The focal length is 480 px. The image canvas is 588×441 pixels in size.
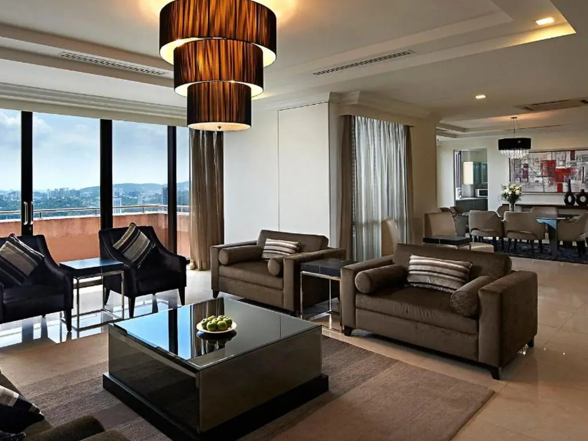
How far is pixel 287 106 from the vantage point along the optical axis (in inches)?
263

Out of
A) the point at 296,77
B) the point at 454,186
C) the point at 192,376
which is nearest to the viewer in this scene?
the point at 192,376

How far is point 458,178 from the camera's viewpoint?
13378mm

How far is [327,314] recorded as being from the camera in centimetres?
493

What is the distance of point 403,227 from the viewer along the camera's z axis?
26.5 ft

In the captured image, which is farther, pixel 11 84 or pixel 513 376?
pixel 11 84

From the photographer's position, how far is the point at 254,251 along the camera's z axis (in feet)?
18.6

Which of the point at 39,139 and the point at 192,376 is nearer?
the point at 192,376

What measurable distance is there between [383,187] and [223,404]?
216 inches

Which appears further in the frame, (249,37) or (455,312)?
(455,312)

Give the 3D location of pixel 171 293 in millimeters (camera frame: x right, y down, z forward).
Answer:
(-1541, 911, 5903)

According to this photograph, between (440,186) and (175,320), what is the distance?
11.4 metres

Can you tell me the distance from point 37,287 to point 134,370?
191cm

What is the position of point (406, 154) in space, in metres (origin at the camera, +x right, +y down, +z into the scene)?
(1.78, -1.05, 7.97)

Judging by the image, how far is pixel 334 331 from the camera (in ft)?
14.4

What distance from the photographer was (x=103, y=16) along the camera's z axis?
3.65 meters

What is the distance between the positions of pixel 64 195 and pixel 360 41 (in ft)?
13.8

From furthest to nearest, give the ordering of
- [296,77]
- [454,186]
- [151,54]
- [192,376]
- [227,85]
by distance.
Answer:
[454,186] → [296,77] → [151,54] → [227,85] → [192,376]

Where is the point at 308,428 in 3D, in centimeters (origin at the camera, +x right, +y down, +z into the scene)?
(7, 115, 268)

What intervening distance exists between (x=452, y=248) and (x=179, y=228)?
480 centimetres

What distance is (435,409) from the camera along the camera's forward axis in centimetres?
294

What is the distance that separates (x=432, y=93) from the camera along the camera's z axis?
6.56m

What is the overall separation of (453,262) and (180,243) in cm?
490
